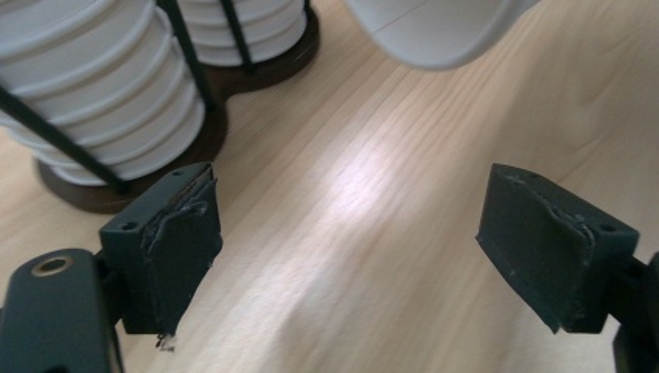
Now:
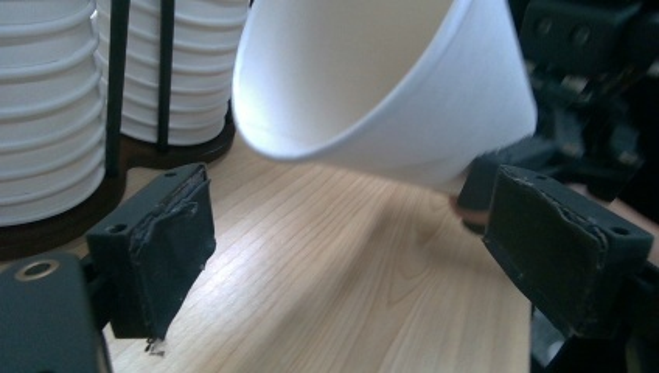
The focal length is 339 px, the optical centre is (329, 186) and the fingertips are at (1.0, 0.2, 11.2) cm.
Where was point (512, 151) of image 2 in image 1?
out of view
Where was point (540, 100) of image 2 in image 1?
out of view
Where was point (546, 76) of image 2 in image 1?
out of view
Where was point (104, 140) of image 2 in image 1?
[190, 74]
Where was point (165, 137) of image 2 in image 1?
[248, 56]
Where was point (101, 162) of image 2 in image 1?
[196, 97]
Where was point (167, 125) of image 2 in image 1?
[244, 41]
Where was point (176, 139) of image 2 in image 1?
[260, 54]
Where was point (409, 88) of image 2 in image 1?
out of view
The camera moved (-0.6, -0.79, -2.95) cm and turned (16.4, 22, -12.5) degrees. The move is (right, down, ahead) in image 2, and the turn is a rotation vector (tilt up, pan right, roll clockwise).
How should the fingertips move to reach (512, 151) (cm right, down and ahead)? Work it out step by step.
Same point in image 1: out of view, so can't triangulate
Estimated depth ~ 13.5 cm
Right of the camera = (x - centre x) * depth / focal length = (512 - 329) * 13.5 / 339 = 7.3 cm
Down from the camera = (y - centre y) * depth / focal length = (151 - 186) * 13.5 / 339 = -1.4 cm
From the fingertips = (right, down, depth) - fingertips = (7.3, -1.4, 13.5) - (1.0, 0.2, 11.2) = (6.3, -1.6, 2.3) cm
Would the fingertips close on that exact spot? no
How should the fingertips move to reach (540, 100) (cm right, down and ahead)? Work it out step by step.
Same point in image 1: out of view, so can't triangulate
Estimated depth ~ 17.0 cm
Right of the camera = (x - centre x) * depth / focal length = (540 - 329) * 17.0 / 339 = 10.6 cm
Down from the camera = (y - centre y) * depth / focal length = (100 - 186) * 17.0 / 339 = -4.3 cm
From the fingertips = (right, down, depth) - fingertips = (10.6, -4.3, 17.0) - (1.0, 0.2, 11.2) = (9.6, -4.5, 5.8) cm
Would the fingertips close on that exact spot? no
